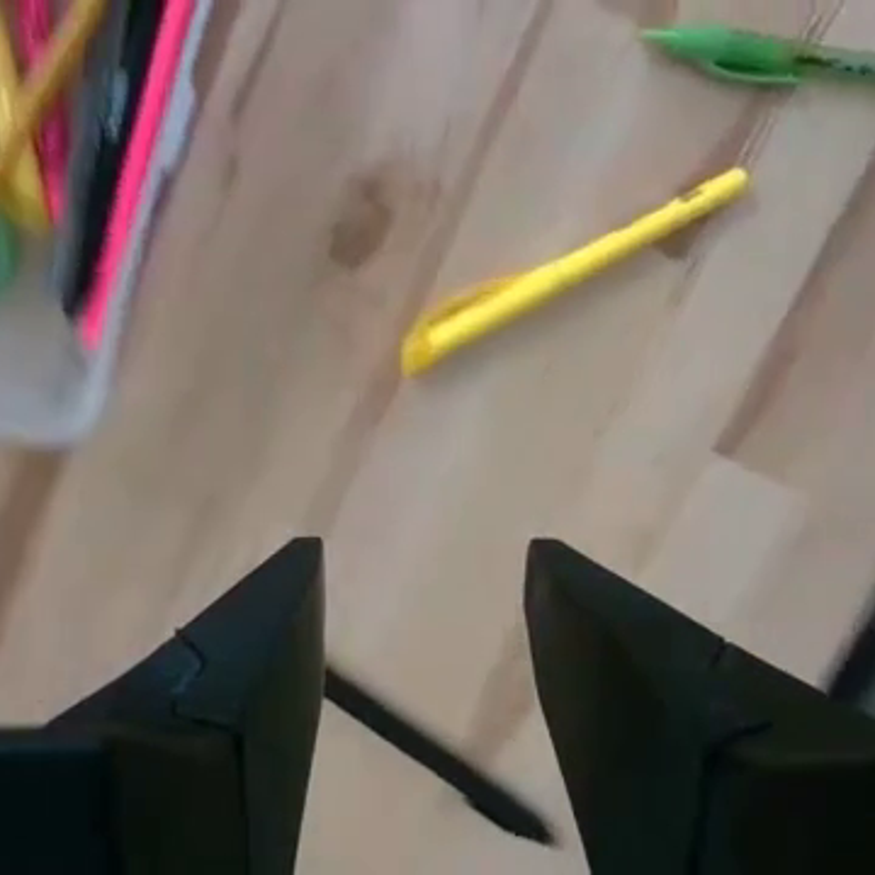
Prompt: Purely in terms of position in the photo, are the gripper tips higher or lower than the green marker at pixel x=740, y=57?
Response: lower

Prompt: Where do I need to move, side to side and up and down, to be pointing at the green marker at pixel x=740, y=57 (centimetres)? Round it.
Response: 12 to the right, 9 up

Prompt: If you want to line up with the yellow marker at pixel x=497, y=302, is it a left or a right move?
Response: right

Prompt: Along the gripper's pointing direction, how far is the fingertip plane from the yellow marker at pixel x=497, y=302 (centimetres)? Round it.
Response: 18

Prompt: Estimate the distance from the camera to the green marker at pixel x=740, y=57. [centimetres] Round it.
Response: 27

